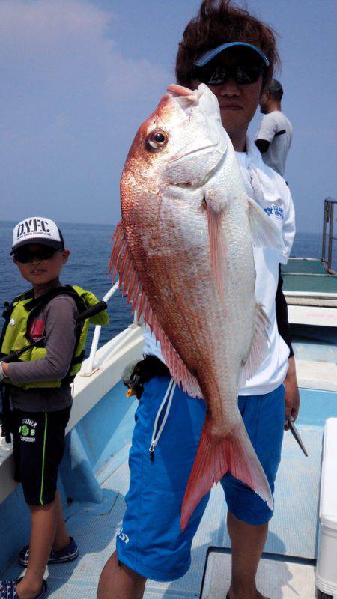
Query: What depth does the camera see the blue board shorts near (172, 472) at, in m?
Result: 1.40
Query: What depth does the camera see the large red sea bream near (198, 272) at, in m?
Result: 1.22
Query: What depth does the camera see the boy's white cap near (37, 233) at, in m?
Result: 1.86
Query: What depth does the camera see the black pouch on belt near (142, 374) at, in m?
Result: 1.47
Query: What depth does the camera see the point at (12, 463) at, in m?
Result: 1.84
Query: What depth does the camera see the point at (29, 264) at, in m?
Result: 1.88
